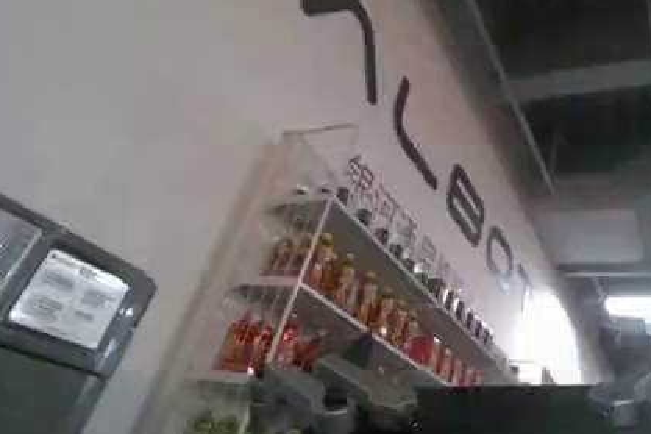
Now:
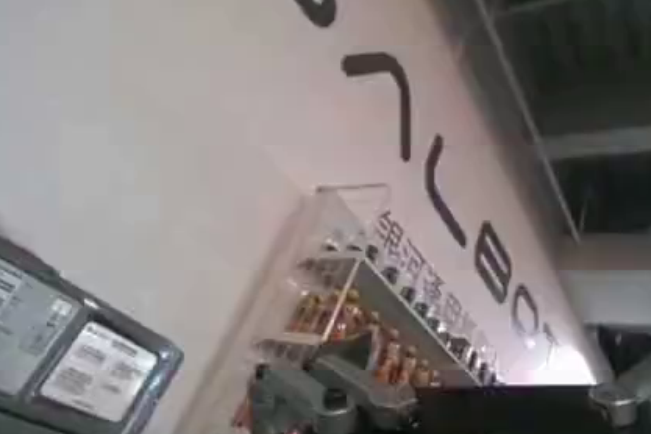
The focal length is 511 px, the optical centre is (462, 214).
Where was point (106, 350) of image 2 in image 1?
[74, 278]
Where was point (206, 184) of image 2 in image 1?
[166, 130]
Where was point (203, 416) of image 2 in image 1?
[183, 362]
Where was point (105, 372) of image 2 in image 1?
[76, 299]
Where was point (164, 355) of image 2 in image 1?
[135, 282]
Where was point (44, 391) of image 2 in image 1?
[14, 317]
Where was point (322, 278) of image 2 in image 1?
[294, 223]
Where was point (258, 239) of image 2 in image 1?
[225, 186]
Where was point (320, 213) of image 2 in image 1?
[288, 158]
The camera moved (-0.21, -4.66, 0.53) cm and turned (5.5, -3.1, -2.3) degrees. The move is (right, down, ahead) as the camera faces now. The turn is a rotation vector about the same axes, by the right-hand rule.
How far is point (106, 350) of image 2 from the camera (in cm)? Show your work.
Match in image 1: (74, 278)
Lens distortion: too large to triangulate
Estimated depth ≈ 57.1 cm
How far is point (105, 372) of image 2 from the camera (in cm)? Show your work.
Match in image 1: (76, 299)
Lens distortion: too large to triangulate
Estimated depth ≈ 56.8 cm
